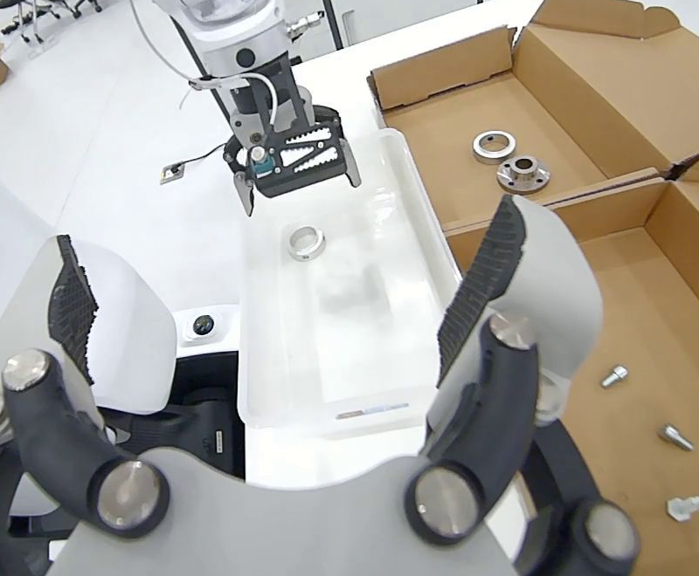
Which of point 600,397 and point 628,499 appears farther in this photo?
point 600,397

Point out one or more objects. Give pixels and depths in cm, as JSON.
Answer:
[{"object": "flanged hub", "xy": [522, 171], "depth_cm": 48.7}, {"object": "bin", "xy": [365, 412], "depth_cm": 36.8}]

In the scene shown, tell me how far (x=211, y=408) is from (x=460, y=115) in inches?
20.13

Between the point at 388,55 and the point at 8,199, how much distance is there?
623mm

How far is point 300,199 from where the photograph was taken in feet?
1.89

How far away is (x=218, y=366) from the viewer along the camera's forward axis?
1.771 ft

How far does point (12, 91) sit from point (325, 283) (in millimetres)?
4417

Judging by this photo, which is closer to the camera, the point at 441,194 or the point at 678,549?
the point at 678,549

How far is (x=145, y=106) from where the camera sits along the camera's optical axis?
7.646ft

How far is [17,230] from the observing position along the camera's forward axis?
0.36m

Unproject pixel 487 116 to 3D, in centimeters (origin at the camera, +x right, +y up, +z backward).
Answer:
(19.0, 23.8, -57.5)

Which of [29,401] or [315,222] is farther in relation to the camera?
[315,222]

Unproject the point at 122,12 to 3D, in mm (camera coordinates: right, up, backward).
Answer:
(-2211, 2648, -3409)

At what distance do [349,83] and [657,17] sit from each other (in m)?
0.49

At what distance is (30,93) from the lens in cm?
300.7

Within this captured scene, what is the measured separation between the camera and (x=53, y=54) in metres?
3.36

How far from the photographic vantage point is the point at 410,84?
594mm

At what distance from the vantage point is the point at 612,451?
0.36m
